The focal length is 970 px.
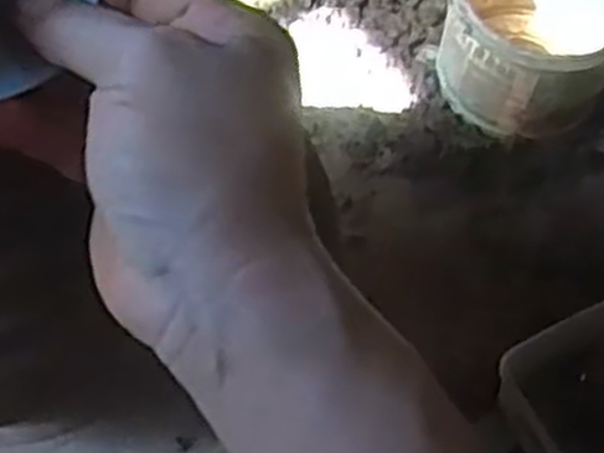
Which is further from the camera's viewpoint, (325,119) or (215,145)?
(325,119)

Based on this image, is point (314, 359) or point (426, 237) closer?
point (314, 359)

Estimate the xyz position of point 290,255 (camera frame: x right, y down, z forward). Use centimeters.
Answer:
(-0.3, 0.8, 27.3)

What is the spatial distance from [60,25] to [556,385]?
0.643 m

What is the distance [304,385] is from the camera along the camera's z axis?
273 mm

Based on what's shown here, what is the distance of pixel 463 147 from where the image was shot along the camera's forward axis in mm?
955

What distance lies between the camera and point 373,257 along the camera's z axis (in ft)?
2.967

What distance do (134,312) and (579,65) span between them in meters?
0.687

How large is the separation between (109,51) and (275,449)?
0.407 feet

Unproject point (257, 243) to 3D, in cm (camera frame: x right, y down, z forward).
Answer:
(-1.2, 0.5, 27.0)

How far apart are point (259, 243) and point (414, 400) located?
0.065 m

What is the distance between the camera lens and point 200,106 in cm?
26.9

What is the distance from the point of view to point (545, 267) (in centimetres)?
88.1

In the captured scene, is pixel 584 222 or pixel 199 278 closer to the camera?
pixel 199 278

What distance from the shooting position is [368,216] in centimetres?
92.4

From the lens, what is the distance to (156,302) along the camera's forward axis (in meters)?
0.282

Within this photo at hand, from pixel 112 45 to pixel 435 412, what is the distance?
0.142 metres

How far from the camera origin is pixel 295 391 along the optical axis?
0.274 m

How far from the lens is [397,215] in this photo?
36.42 inches

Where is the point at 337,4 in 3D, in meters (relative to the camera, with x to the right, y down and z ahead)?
(0.038, -0.236, 1.027)

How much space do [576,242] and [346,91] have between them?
0.906 ft
